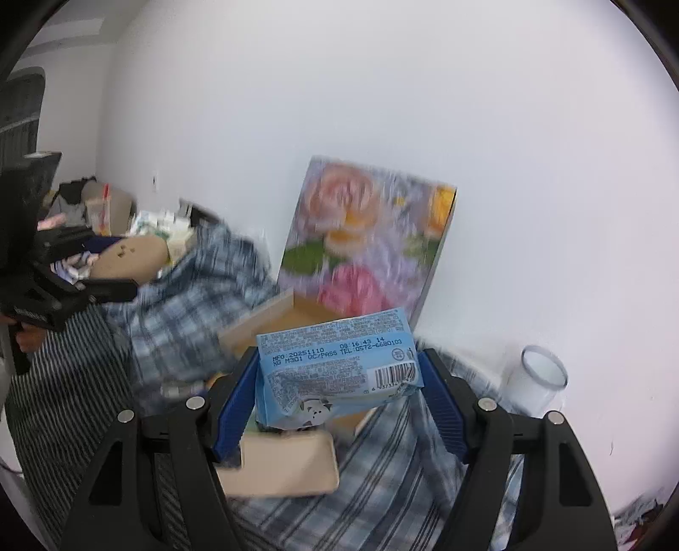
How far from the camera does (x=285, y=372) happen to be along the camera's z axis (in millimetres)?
96

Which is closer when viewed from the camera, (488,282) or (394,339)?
(394,339)

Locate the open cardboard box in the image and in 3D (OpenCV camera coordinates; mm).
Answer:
[276,316], at (-114, 61, 466)

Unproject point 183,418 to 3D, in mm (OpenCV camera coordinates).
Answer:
(-46, 40, 60)

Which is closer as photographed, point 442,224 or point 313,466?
point 313,466

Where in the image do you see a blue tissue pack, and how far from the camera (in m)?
(336, 365), 0.098 m

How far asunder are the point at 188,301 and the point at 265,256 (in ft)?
0.85

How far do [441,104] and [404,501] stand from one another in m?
0.59

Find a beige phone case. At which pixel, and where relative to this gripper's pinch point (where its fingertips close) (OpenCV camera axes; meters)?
[281,466], offset (-0.063, 0.162, 0.097)

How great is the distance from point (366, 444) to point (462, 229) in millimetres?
376

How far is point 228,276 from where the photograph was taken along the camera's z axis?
0.54 m

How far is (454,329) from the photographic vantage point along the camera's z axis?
1.587ft

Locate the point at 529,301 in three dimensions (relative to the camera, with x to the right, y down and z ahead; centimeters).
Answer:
(35.3, 3.5, 38.8)

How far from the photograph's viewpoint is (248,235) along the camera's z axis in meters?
0.64

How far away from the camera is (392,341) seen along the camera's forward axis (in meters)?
0.11

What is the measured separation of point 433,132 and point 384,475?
52.1 cm

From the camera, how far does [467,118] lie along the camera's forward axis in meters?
0.34

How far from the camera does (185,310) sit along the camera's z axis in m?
0.43

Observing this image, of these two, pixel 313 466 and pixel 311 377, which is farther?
pixel 313 466

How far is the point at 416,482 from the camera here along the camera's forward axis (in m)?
0.23
